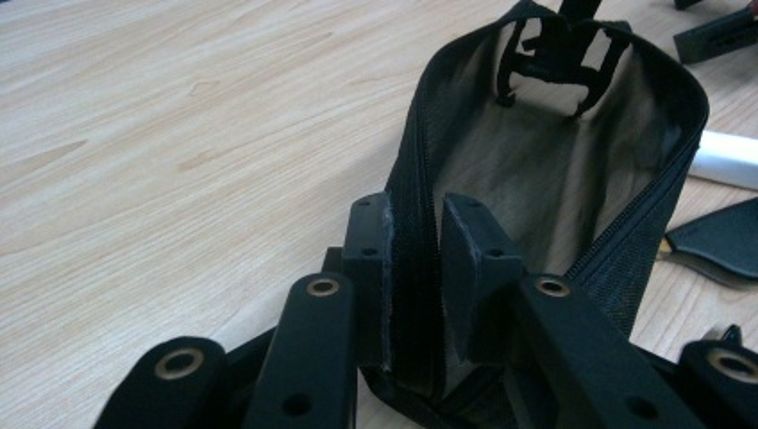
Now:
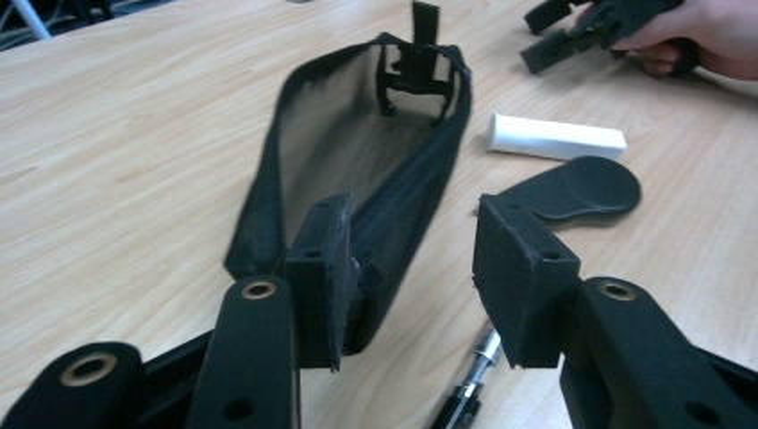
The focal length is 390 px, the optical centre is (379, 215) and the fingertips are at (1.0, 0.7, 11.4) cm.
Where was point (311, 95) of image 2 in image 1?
[450, 86]
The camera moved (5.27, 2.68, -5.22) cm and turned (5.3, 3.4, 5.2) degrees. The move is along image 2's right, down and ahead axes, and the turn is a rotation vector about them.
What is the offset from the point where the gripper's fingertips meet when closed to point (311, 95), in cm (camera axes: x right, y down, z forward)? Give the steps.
In image 1: (450, 86)
Lens distortion: small
Without the rotation = (450, 86) rotated by (-5.3, -3.4, -5.2) degrees = (415, 121)
Shift in x = 415 − 311 = 104 px
Pixels from centre = 415 − 379 = 36 px
Depth = (focal length × move right − pixels from centre × move ahead) / shift = (390 × 5.27 − 36 × (-5.22)) / 104 = (2055.3 − (-187.92)) / 104 = 2243.22 / 104 = 21.6 cm
Right of the camera = (x − centre x) × depth / focal length = (311 − 379) × 21.6 / 390 = -3.8 cm
Down from the camera = (y − centre y) × depth / focal length = (95 − 215) × 21.6 / 390 = -6.6 cm
Offset = (right, down, depth) − fingertips = (-3.8, -6.6, 21.6) − (1.0, 0.7, 11.4) = (-4.8, -7.3, 10.2) cm
Would closing now pinch that exact spot? no
